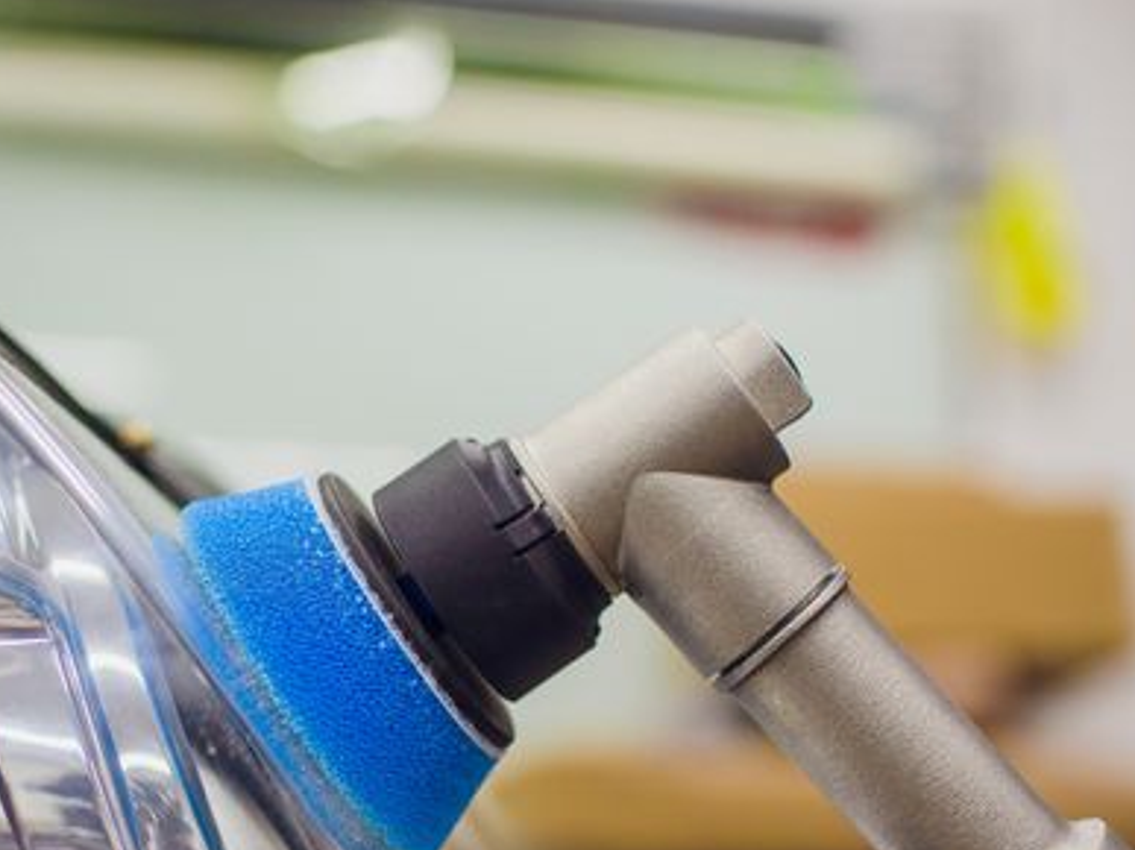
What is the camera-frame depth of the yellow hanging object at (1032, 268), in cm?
155.5
